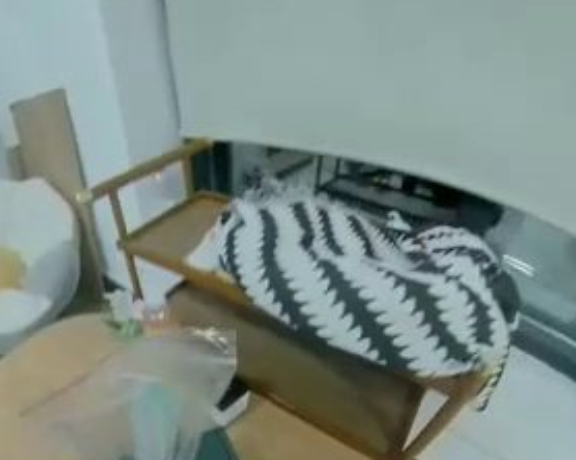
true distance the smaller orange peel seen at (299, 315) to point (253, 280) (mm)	Not found
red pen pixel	No red pen visible
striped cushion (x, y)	(369, 289)
